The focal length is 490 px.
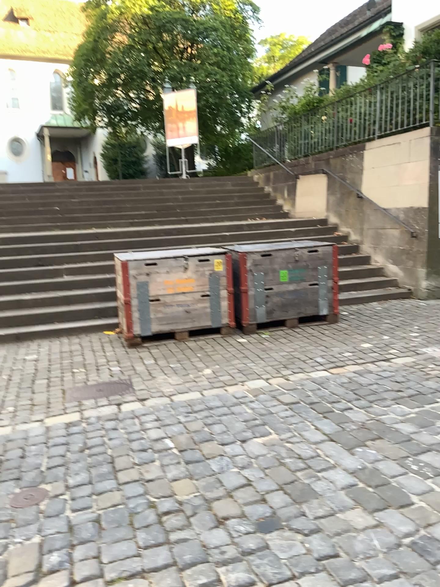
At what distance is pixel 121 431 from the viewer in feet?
10.2

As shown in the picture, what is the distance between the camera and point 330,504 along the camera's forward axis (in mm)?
2215

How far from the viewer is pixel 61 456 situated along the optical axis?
111 inches

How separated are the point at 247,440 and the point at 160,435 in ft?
1.78

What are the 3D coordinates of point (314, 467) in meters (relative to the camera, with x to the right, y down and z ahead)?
(0.50, 0.94, 2.55)

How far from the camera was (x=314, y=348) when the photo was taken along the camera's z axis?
4.75 m

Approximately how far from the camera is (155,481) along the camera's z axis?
8.18 feet

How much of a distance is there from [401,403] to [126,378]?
2164mm

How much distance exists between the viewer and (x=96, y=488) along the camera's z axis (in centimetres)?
246

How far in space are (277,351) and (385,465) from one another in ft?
7.46

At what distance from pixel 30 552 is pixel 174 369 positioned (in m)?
2.34

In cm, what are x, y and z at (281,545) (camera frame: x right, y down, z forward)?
(25, 104, 195)

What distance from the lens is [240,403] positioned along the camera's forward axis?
3.47 metres

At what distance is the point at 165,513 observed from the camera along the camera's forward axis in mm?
2205

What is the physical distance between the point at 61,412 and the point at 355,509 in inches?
85.0

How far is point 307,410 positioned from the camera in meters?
3.28

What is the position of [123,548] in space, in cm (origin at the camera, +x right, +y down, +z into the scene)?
(-39, 107, 201)
